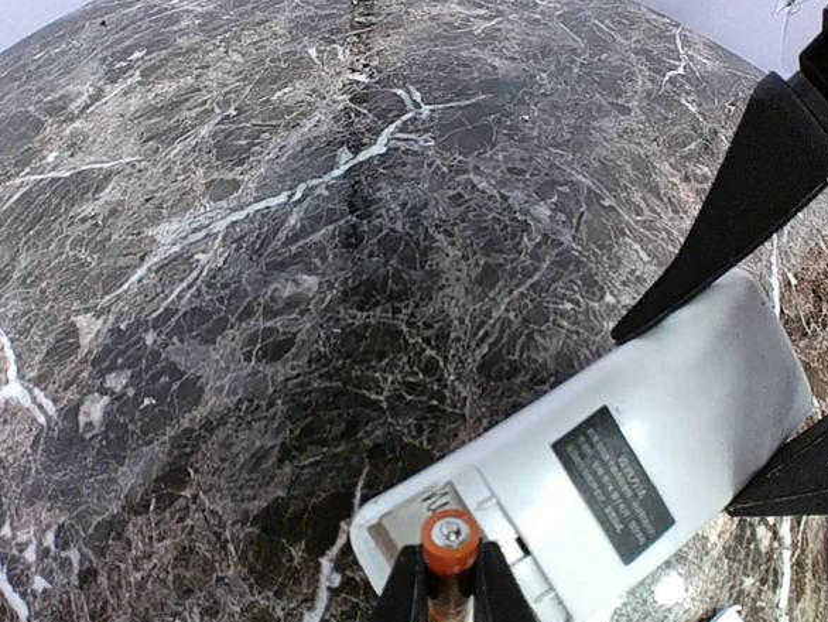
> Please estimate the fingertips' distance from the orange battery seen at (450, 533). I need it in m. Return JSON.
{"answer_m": 0.020}
